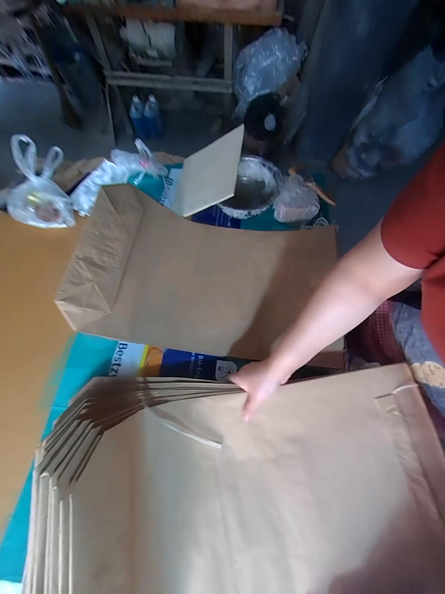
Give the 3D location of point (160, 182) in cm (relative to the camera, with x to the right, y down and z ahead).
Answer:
(-22.2, -40.6, 75.1)

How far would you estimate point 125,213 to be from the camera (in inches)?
19.41

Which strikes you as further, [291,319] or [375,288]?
[291,319]

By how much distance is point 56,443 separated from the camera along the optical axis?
32.6 centimetres

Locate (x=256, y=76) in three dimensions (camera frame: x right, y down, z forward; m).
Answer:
(0.285, -1.887, 1.802)

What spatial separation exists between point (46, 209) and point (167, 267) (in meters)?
0.47

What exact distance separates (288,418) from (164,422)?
0.756 ft

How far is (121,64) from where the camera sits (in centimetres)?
185.4

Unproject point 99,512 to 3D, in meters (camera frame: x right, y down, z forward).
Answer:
(-0.159, 0.277, 0.277)

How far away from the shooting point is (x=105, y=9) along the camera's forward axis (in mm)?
1377

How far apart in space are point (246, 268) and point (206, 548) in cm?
55.4

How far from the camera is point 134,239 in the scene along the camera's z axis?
50.1 centimetres

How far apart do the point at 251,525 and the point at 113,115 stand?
2.70 meters

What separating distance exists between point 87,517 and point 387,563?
441 millimetres

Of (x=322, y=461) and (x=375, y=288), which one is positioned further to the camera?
(x=322, y=461)

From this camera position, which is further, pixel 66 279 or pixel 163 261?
pixel 163 261

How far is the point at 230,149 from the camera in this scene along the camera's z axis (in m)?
0.65

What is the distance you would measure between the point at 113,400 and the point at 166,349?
0.511 ft

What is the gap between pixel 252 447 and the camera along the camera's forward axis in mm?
393

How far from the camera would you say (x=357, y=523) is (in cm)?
34.7

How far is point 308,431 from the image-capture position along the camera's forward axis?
0.38 m
